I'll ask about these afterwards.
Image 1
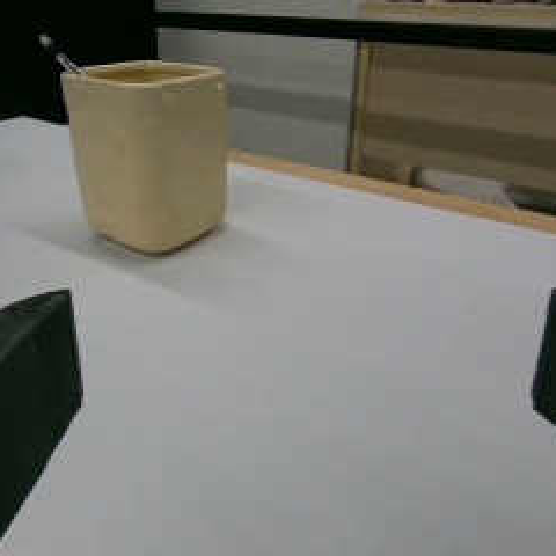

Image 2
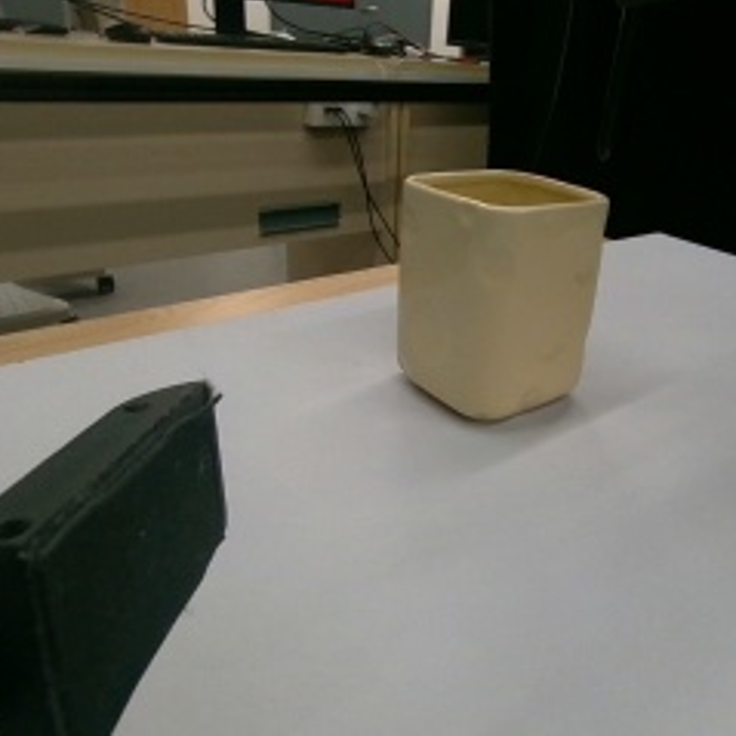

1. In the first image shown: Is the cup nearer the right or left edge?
left
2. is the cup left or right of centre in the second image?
right
